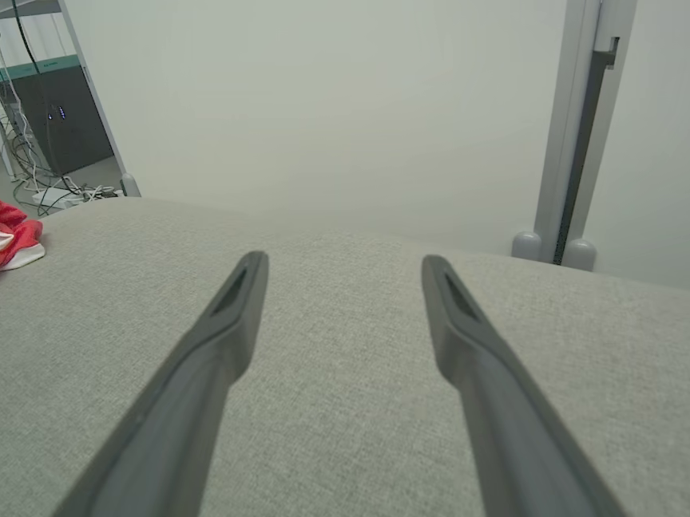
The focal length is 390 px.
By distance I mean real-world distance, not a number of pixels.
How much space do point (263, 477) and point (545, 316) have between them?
191 millimetres

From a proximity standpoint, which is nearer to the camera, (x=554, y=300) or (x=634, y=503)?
(x=634, y=503)

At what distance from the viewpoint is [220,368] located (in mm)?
76

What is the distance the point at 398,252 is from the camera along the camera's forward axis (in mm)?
349

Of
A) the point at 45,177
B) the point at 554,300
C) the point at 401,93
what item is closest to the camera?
the point at 554,300

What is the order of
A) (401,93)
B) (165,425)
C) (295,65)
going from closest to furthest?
(165,425), (401,93), (295,65)

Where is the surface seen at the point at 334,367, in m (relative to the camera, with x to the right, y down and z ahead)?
(-0.006, 0.061, 0.223)

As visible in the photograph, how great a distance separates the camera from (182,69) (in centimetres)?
74.3

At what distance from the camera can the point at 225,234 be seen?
39.9 cm

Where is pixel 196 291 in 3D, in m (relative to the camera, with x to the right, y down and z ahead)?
(-0.115, 0.025, 0.303)

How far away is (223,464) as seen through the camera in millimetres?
181

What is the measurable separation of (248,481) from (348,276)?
0.165m

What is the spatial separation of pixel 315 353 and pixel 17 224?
1.262 feet

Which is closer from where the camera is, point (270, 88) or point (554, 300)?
point (554, 300)

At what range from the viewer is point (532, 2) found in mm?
428

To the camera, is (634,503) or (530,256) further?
(530,256)

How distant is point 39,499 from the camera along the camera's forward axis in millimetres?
175

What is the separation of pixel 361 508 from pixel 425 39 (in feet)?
1.750

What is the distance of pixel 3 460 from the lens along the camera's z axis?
193 millimetres

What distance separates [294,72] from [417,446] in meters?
0.607

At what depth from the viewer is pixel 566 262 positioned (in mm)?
551

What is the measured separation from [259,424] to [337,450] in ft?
0.139

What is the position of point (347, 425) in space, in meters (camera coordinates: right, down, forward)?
(0.001, 0.081, 0.190)
